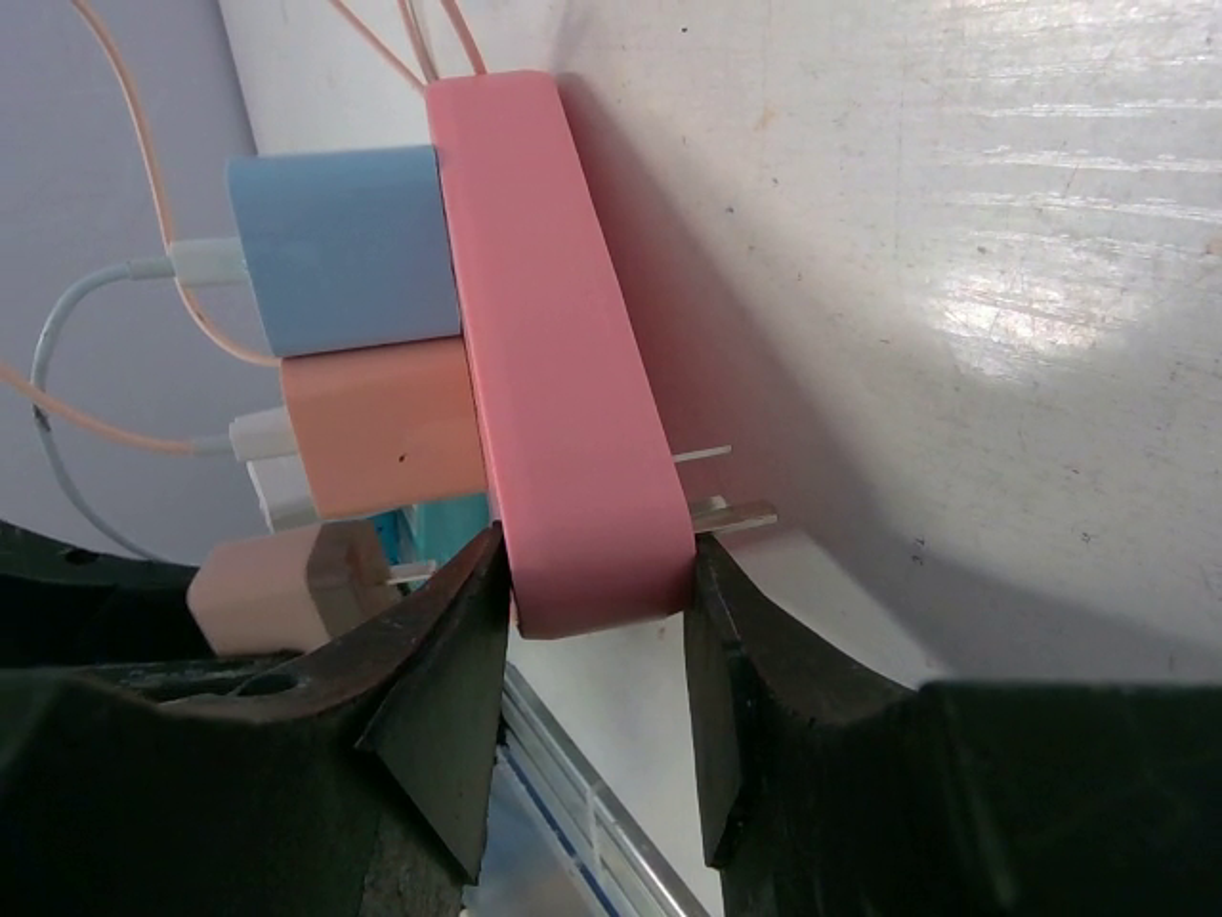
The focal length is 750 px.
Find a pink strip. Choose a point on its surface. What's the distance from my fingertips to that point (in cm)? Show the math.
Where the fingertips would meet: at (599, 548), depth ≈ 14.9 cm
Pink strip: at (583, 482), depth ≈ 12.6 cm
Forward = object depth - fingertip depth = 12.6 - 14.9 = -2.3 cm
Right of the fingertips ≈ -0.2 cm
Down from the fingertips ≈ -1.4 cm
Distance = √(forward² + right² + down²) = √((-2.3)² + (-0.2)² + (-1.4)²) = 2.7 cm
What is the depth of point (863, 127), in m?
0.114
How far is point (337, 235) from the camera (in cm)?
15.9
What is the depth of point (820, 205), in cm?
12.5
